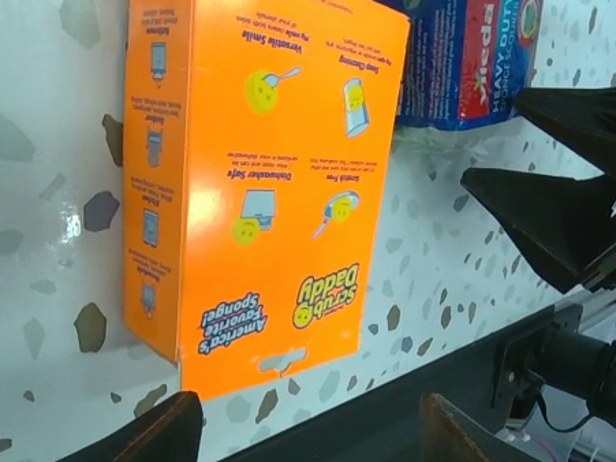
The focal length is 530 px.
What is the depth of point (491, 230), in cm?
42.3
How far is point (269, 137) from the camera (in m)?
0.184
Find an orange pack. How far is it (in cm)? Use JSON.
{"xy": [264, 88], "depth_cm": 17.6}
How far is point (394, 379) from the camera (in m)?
0.383
